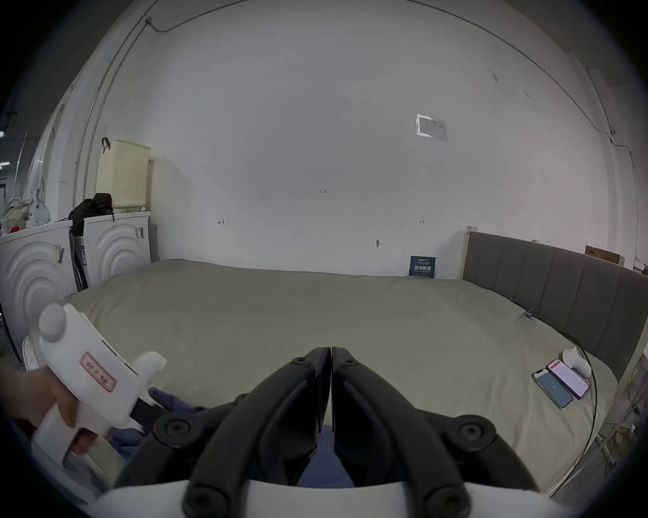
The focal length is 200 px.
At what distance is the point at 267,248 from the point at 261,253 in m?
0.053

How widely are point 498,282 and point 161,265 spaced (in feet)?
6.140

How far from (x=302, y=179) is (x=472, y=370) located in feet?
3.733

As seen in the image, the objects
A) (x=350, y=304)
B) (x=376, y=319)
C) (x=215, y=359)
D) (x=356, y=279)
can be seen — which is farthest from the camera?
(x=356, y=279)

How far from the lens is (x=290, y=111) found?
100.6 centimetres

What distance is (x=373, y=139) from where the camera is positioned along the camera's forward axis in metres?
1.030

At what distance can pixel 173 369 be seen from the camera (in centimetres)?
30.3

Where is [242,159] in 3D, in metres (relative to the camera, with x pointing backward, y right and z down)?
(-1.075, -0.497, -0.604)

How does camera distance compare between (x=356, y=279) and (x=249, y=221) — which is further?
(x=249, y=221)

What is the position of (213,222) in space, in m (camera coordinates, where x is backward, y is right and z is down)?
(-1.157, -0.704, -0.230)

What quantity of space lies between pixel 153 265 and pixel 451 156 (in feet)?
6.616

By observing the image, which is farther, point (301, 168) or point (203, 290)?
point (301, 168)

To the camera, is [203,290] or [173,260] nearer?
[203,290]

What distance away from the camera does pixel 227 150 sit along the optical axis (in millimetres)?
1064

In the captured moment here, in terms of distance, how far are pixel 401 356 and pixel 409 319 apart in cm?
20.5

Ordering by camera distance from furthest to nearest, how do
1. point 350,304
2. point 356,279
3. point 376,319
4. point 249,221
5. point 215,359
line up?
point 249,221, point 356,279, point 350,304, point 376,319, point 215,359

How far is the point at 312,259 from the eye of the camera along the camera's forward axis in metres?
1.175

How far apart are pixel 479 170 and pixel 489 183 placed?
0.126 m

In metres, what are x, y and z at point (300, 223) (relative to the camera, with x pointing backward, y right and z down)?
(-1.141, -0.135, -0.200)

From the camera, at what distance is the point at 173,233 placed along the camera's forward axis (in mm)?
1182

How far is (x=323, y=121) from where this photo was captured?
1018 millimetres

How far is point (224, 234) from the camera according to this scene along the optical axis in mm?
1168

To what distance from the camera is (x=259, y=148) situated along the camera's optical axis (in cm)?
106.0
